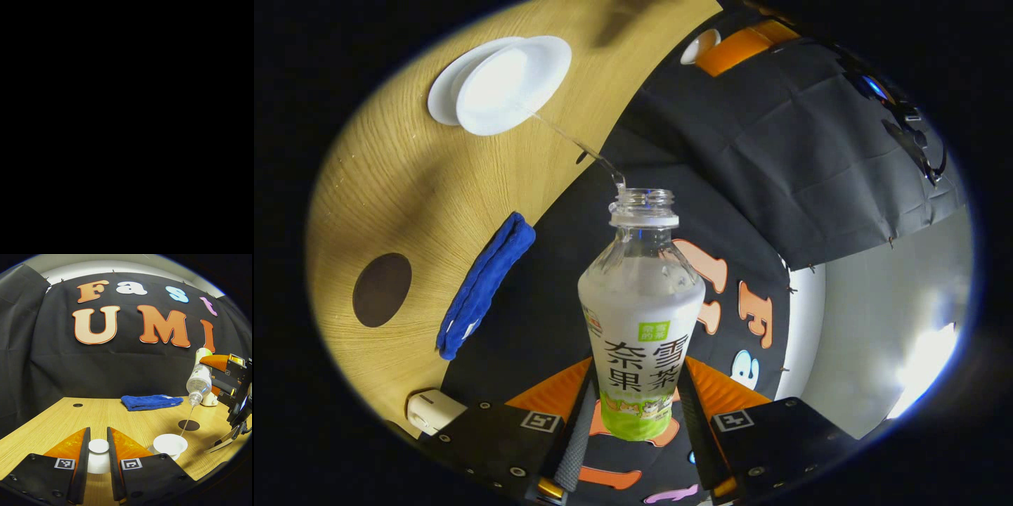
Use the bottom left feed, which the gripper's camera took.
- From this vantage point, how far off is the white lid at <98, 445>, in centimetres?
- About 9.6 cm from the camera.
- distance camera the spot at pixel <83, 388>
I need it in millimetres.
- The camera is 629 mm from the spot at pixel <83, 388>.
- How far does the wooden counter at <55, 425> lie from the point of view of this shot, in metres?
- It's roughly 0.284 m from the lens.
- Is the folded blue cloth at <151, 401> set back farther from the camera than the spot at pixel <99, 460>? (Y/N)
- Y
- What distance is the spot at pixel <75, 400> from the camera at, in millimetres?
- It's roughly 582 mm from the lens.
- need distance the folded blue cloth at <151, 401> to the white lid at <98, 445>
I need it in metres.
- About 0.481 m apart.
